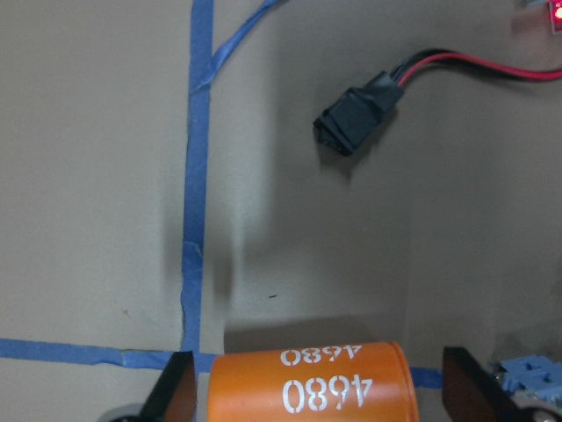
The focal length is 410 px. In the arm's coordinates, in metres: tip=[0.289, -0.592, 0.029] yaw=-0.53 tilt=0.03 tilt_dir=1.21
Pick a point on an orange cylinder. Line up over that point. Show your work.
Orange cylinder: pixel (349, 382)
Spot straight below the gripper: (313, 347)
Offset right in the picture ≈ 0.013 m
Offset up in the picture ≈ -0.009 m
Picture right, in the arm's axes = (cos(yaw), sin(yaw)) = (cos(-0.53), sin(-0.53)) = (0.863, -0.506)
Picture up, in the arm's axes = (-sin(yaw), cos(yaw)) = (0.506, 0.863)
Move = offset right × picture right + offset up × picture up = 0.013 × (0.863, -0.506) + (-0.009) × (0.506, 0.863) = (0.007, -0.014) m
Goal = tip + move = (0.289, -0.592) + (0.007, -0.014) = (0.296, -0.606) m
Distance to move = √(0.007² + (-0.014)²) = 0.016 m
Lined up to begin with (within 0.02 m)? 0.016 < 0.02, so yes
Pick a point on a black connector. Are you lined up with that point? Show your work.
Black connector: pixel (344, 125)
Spot straight below the gripper: (313, 347)
Offset right in the picture ≈ 0.015 m
Offset up in the picture ≈ 0.092 m
Picture right, in the arm's axes = (cos(yaw), sin(yaw)) = (cos(-0.53), sin(-0.53)) = (0.863, -0.506)
Picture up, in the arm's axes = (-sin(yaw), cos(yaw)) = (0.506, 0.863)
Move = offset right × picture right + offset up × picture up = 0.015 × (0.863, -0.506) + 0.092 × (0.506, 0.863) = (0.059, 0.072) m
Goal = tip + move = (0.289, -0.592) + (0.059, 0.072) = (0.348, -0.520) m
Distance to move = √(0.059² + 0.072²) = 0.093 m
Lined up (within 0.02 m)? 0.093 ≥ 0.02, so no
